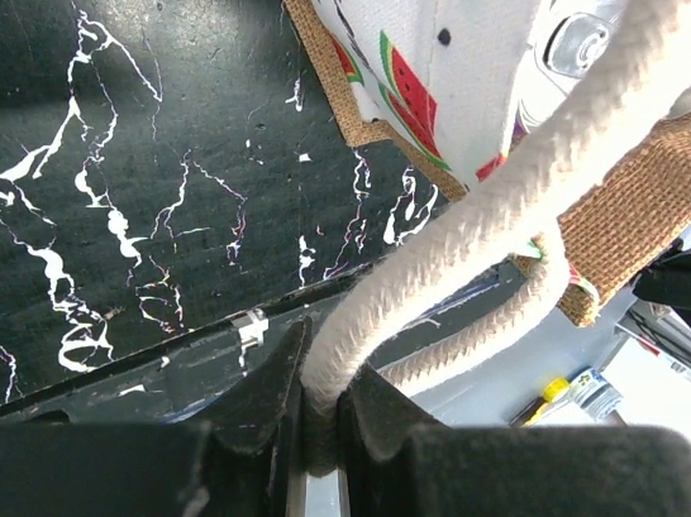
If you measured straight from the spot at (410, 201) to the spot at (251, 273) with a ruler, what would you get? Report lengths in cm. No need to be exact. approximately 11 centimeters
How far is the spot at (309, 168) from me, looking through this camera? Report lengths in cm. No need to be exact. approximately 26 centimeters
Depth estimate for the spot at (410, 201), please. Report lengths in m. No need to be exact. approximately 0.33 meters
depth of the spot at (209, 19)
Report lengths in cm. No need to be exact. approximately 19 centimeters
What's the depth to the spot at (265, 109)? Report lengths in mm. approximately 228 millimeters
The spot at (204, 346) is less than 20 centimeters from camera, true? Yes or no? no
